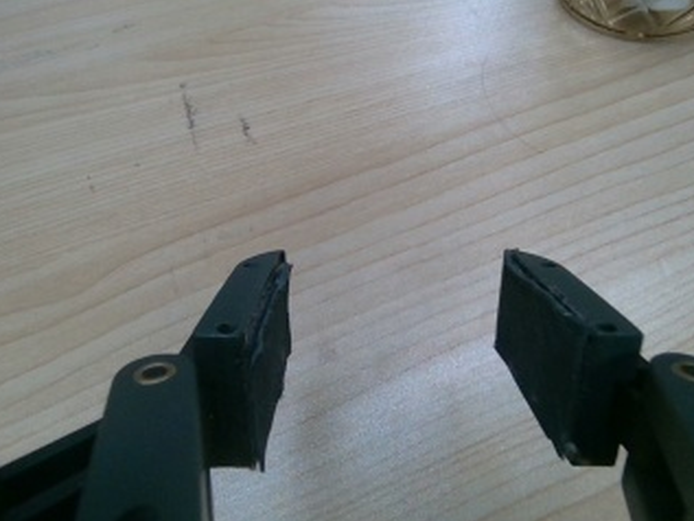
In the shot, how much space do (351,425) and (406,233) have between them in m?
0.067

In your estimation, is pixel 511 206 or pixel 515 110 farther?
pixel 515 110

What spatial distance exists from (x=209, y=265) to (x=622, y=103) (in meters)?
0.172

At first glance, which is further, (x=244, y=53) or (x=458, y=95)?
(x=244, y=53)

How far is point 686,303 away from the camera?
0.481 feet

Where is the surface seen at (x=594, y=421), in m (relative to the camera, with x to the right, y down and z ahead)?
(0.039, 0.025, 0.074)

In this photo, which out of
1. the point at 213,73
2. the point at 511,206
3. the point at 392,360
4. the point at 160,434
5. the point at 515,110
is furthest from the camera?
the point at 213,73

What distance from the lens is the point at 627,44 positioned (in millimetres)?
206

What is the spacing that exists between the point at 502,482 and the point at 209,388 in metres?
0.089

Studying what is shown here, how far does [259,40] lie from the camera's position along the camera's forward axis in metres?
0.221

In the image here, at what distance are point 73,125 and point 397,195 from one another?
140 millimetres

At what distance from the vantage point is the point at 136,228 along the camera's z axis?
17.1 cm

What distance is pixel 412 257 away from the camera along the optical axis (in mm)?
160

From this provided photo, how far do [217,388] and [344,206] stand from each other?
0.106 m

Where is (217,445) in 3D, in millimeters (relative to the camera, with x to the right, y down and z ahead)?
(-21, 30, 77)

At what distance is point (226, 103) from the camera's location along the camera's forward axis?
0.201 m

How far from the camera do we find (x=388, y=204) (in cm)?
17.1

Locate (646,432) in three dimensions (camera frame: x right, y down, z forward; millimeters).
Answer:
(42, 24, 66)

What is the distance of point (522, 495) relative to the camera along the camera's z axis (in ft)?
0.402

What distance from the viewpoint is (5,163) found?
7.52 inches

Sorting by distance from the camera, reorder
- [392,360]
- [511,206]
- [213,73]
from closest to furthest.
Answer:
[392,360]
[511,206]
[213,73]

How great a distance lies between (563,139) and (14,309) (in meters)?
0.206

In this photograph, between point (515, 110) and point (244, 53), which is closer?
point (515, 110)
